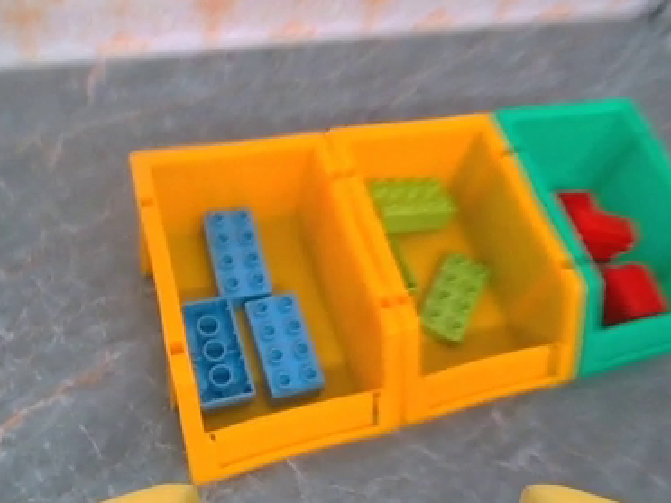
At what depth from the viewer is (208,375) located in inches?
16.13

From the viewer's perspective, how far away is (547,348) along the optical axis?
435 mm

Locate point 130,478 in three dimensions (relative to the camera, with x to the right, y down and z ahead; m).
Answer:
(-0.112, 0.124, 0.388)

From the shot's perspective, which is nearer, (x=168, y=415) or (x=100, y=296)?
(x=168, y=415)

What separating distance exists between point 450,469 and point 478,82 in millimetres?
345

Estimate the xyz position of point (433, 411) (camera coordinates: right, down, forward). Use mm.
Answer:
(57, 93, 410)

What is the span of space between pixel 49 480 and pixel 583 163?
17.02 inches

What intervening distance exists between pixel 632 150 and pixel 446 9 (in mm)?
240

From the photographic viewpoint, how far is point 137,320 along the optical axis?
1.434 ft

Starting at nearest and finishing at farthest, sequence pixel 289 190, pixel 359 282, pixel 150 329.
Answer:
pixel 359 282, pixel 150 329, pixel 289 190

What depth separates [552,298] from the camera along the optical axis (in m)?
0.436

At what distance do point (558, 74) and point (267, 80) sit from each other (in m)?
0.274

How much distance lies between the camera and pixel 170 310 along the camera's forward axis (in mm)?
359

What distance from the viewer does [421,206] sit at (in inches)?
19.29

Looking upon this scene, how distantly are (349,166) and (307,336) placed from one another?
10.6 cm

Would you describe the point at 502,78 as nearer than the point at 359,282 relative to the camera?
No

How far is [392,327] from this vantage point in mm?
380

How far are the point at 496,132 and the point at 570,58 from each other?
0.243 meters

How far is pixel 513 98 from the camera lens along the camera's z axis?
61.9 cm

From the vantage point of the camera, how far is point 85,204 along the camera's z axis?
18.60 inches

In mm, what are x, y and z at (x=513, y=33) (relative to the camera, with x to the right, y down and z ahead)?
(168, -207, 668)

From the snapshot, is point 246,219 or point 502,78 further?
point 502,78

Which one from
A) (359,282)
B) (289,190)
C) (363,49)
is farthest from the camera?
(363,49)
